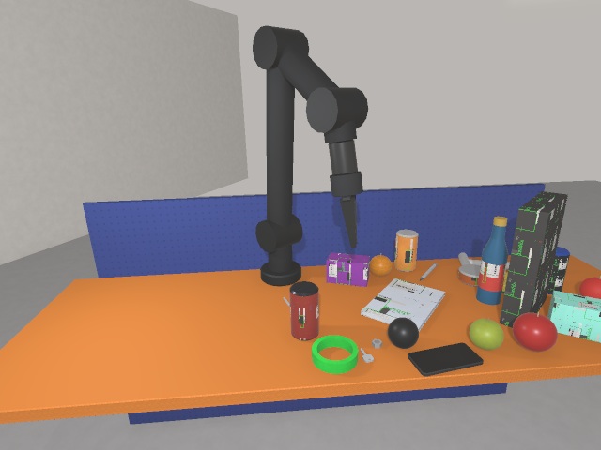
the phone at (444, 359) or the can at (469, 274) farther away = the can
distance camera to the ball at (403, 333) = 79.7 centimetres
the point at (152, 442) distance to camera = 150.9 centimetres
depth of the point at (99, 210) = 129.6 centimetres
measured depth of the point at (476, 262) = 119.5 centimetres
